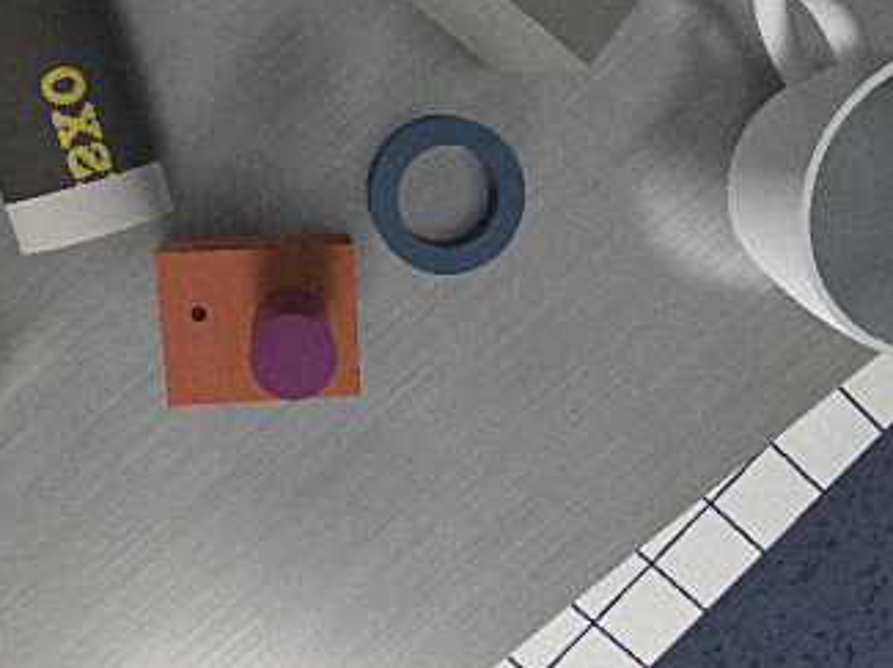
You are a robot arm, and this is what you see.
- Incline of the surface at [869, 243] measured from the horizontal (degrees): 0
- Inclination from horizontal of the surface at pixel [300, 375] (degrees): 0
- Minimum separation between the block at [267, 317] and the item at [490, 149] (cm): 0.9
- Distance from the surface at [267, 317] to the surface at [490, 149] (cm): 9.4
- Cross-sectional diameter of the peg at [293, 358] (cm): 2.5
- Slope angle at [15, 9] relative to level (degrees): 4
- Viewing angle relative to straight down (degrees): 14
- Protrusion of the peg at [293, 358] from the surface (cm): 4.6
